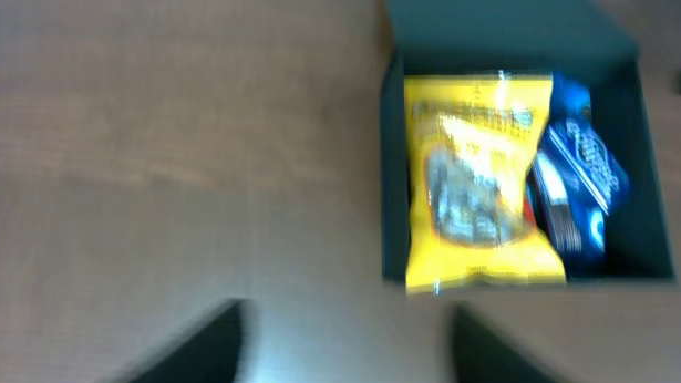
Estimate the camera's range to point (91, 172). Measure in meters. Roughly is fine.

around 0.32m

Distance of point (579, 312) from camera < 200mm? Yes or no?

no

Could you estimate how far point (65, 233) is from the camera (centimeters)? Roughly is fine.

around 31cm

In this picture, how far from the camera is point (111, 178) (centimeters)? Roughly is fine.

around 32cm

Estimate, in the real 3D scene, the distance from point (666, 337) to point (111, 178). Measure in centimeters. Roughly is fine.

around 52cm

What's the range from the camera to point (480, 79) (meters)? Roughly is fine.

around 0.28m

